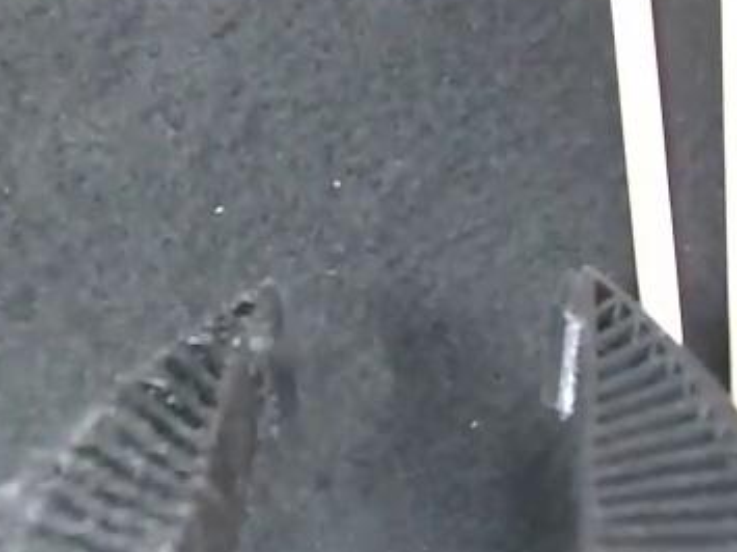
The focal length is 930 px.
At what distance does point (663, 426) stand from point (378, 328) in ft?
0.169

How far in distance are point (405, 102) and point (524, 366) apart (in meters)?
0.044

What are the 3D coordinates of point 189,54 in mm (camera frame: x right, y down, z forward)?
(-27, -33, 140)

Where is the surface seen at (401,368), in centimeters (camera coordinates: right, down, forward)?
(0.5, 1.4, 14.5)

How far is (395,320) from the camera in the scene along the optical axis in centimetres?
14.4

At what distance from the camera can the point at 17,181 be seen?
14.2cm

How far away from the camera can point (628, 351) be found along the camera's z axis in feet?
0.371

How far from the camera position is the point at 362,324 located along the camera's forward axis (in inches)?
5.66

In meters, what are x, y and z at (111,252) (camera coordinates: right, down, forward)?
(-0.039, -0.004, 0.143)

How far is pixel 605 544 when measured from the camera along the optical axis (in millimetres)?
91

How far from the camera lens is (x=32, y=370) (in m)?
0.145

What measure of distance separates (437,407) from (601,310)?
3.5cm

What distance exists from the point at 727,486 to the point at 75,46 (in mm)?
107

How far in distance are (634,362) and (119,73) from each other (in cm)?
8.5

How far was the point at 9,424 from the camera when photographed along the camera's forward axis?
5.75 inches

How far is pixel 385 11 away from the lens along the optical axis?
0.139m

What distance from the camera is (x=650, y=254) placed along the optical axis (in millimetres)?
142

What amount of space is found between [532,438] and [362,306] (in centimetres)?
3.3
